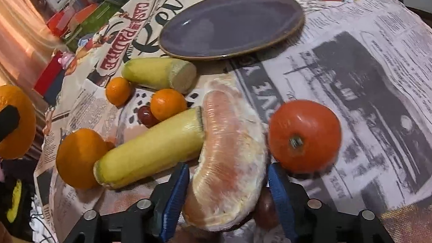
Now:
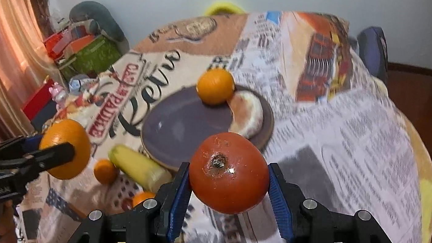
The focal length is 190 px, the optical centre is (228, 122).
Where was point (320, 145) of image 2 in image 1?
[358, 31]
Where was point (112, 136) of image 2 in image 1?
[126, 61]
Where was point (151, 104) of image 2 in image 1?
[167, 22]
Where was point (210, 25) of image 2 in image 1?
out of view
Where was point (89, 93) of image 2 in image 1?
[99, 34]
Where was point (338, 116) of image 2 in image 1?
[369, 12]
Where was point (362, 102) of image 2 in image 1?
[389, 5]
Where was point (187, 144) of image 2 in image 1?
[212, 41]
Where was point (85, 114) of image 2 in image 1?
[96, 53]
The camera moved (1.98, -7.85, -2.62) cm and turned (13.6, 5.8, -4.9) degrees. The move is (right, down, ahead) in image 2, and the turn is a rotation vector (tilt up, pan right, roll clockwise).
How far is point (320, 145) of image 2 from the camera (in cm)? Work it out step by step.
Match in image 1: (358, 31)
Lens distortion: too large to triangulate
Depth by eye ≈ 22.1 cm
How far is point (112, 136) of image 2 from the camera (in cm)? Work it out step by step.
Match in image 1: (126, 61)
Lens distortion: too large to triangulate
Depth by eye ≈ 30.3 cm
